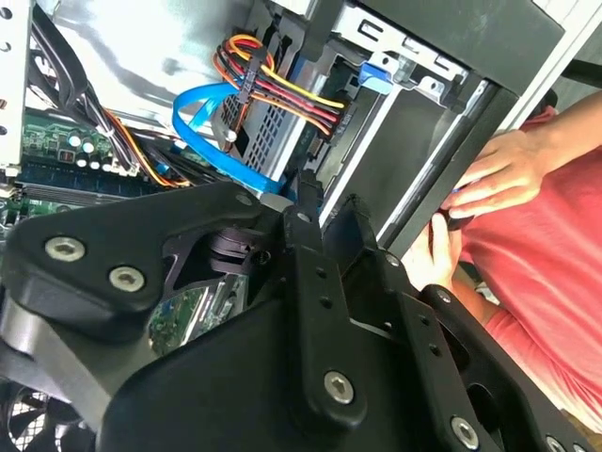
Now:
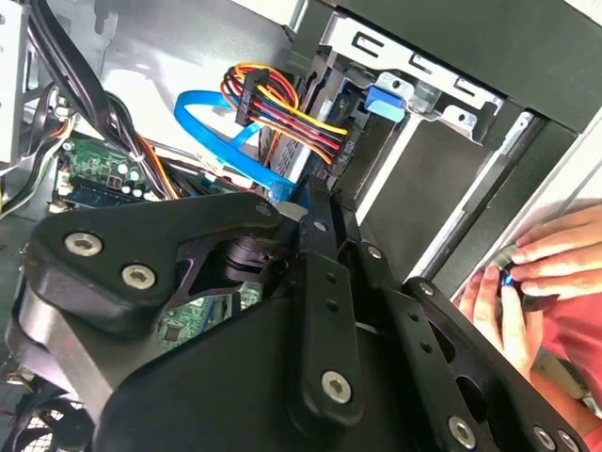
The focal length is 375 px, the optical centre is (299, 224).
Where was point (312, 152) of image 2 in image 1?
[309, 123]
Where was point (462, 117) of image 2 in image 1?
[433, 85]
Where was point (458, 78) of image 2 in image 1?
[437, 56]
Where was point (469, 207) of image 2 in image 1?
[436, 161]
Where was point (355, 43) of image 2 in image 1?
[360, 30]
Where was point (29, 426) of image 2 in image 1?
[13, 412]
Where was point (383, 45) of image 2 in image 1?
[383, 31]
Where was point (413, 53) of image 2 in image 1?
[405, 36]
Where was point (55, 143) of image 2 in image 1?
out of view
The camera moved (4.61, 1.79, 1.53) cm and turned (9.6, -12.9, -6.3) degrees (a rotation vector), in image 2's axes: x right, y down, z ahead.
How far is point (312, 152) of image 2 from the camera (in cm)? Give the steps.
Match in image 1: (309, 123)
Lens distortion: small
Without the rotation = (309, 123) rotated by (-9.6, 12.9, 6.3) degrees = (402, 192)
Shift in x = 402 - 312 = 90 px
Pixels from centre = 402 - 299 = 103 px
Depth = (focal length * move right - pixels from centre * move ahead) / shift = (375 * 4.61 - 103 * 1.53) / 90 = (1728.75 - 157.59) / 90 = 1571.16 / 90 = 17.5 cm
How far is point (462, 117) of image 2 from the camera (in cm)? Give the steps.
Match in image 1: (433, 85)
Lens distortion: small
Without the rotation = (433, 85) rotated by (-9.6, 12.9, 6.3) degrees = (542, 162)
Shift in x = 542 - 462 = 80 px
Pixels from centre = 542 - 299 = 243 px
Depth = (focal length * move right - pixels from centre * move ahead) / shift = (375 * 4.61 - 243 * 1.53) / 80 = (1728.75 - 371.79) / 80 = 1356.96 / 80 = 17.0 cm
